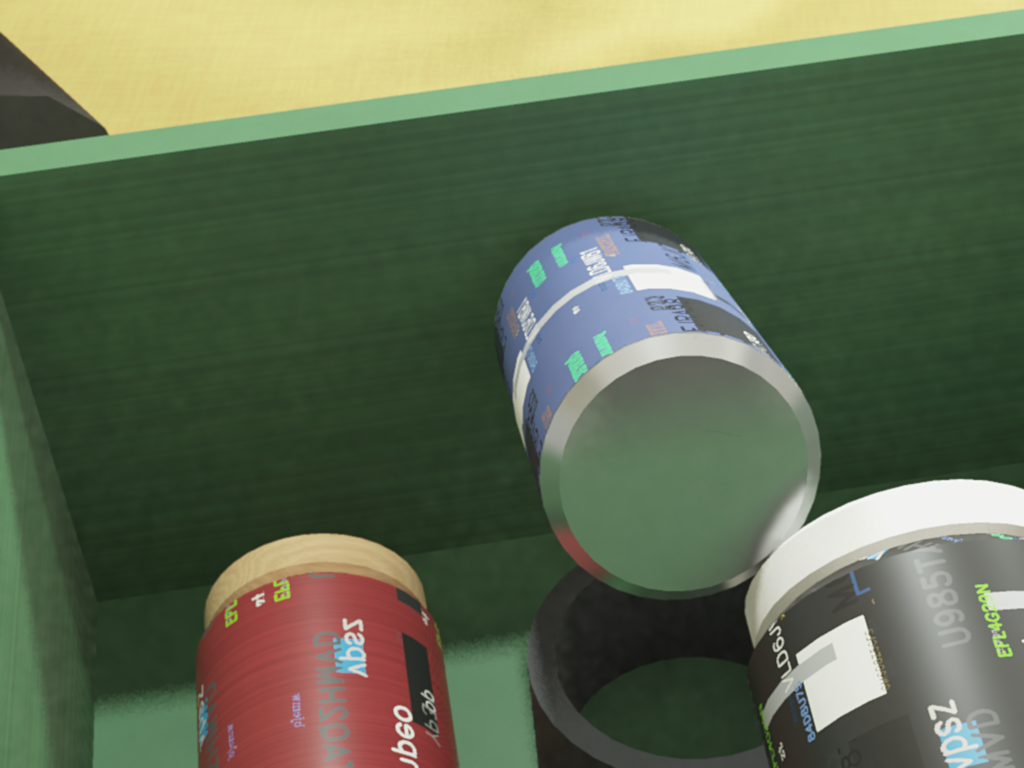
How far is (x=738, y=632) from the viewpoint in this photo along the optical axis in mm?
602

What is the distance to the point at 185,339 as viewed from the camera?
58.5 centimetres

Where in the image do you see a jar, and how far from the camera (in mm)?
(322,662), 531 mm

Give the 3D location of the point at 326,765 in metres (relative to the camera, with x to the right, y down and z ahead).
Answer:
(-0.046, 0.096, 0.506)

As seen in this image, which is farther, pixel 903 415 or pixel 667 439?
pixel 903 415

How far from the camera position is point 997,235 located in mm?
601

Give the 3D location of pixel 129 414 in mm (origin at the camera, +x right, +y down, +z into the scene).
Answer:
(-114, 9, 601)

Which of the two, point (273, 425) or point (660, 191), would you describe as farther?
point (273, 425)

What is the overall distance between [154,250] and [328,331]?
0.190ft

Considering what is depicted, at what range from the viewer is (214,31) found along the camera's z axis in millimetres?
915

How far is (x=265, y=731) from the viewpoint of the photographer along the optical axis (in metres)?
0.52

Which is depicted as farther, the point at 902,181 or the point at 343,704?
the point at 902,181

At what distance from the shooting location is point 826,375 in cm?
62.9

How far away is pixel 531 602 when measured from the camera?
636 millimetres

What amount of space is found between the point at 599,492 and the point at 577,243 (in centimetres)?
10.3

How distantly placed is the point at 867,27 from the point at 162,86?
309 mm

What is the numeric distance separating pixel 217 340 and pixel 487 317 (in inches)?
3.12

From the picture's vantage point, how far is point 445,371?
60.7cm
